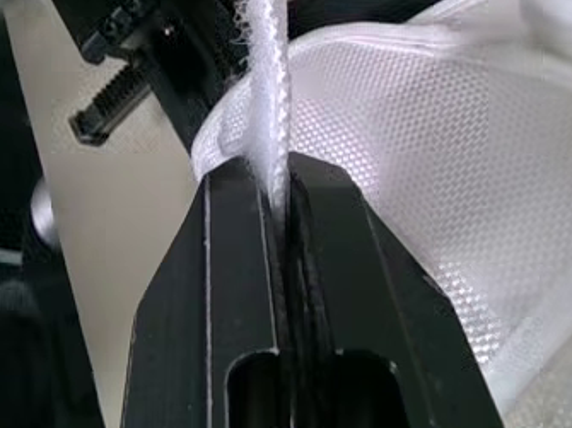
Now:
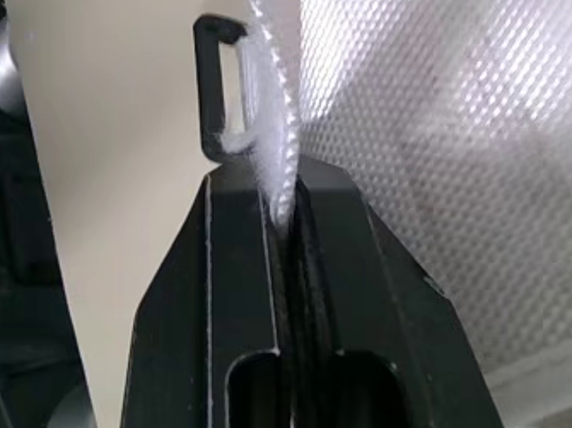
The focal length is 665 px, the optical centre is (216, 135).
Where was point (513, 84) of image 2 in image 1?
hidden
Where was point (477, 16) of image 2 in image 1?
hidden
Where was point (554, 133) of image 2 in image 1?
hidden
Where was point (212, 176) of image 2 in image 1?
on the gripper
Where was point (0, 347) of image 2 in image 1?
out of view
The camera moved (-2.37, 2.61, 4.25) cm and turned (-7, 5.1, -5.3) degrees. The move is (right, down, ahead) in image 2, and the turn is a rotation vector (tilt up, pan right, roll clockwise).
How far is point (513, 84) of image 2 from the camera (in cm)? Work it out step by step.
Same point in image 1: hidden, so can't triangulate
Depth by eye ≈ 10.1 cm
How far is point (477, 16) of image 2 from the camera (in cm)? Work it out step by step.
Same point in image 1: hidden, so can't triangulate
Depth by eye ≈ 10.9 cm
